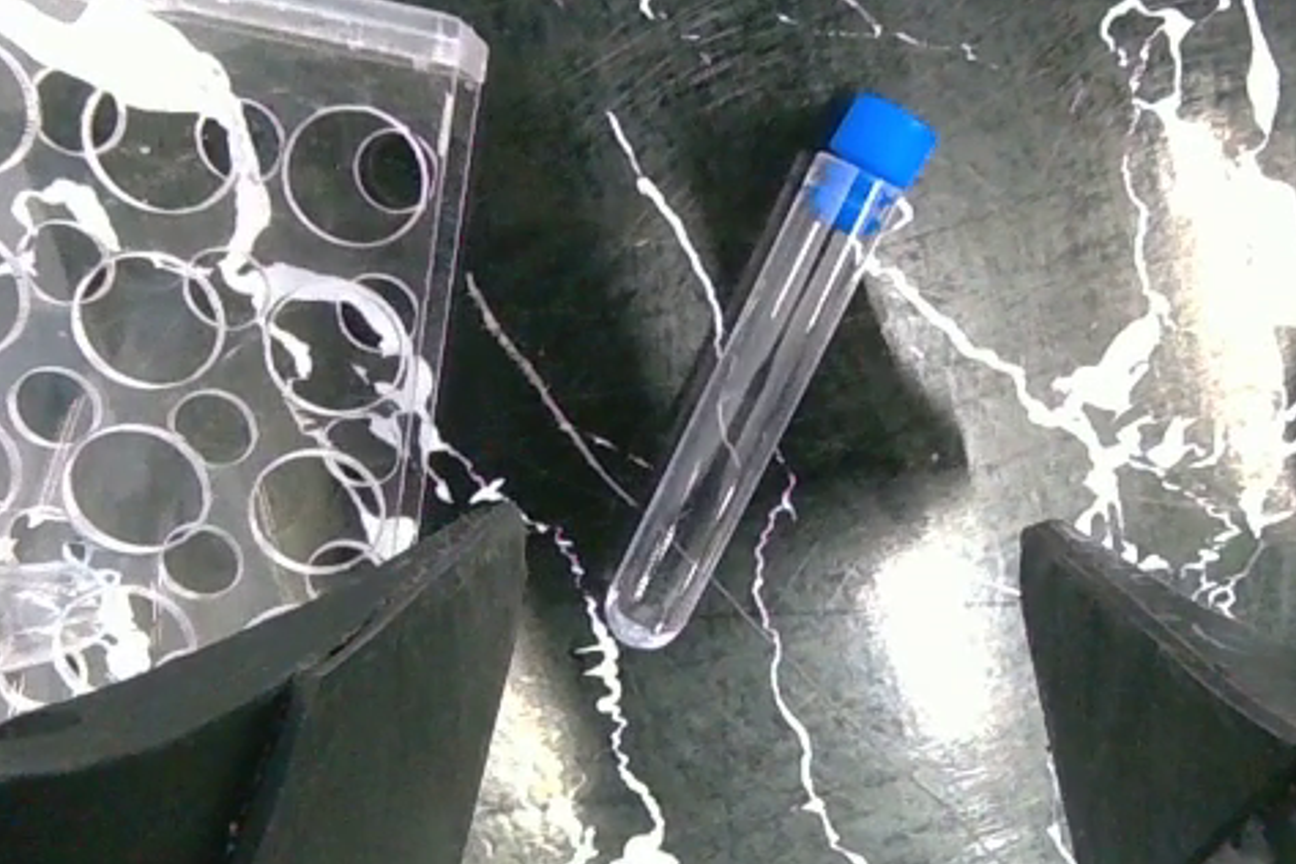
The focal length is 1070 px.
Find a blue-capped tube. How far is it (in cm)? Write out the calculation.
Location: (756, 389)
Edge pixels: (616, 634), (894, 101)
Span in pixels = sqrt((894 - 616)^2 + (634 - 101)^2) = 601 px
True span ≈ 8.9 cm
Depth = focal length * true span / span in pixels = 1070 * 8.9 / 601 = 15.8 cm
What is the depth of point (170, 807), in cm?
6.3
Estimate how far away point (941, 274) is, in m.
0.160
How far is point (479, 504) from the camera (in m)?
0.156
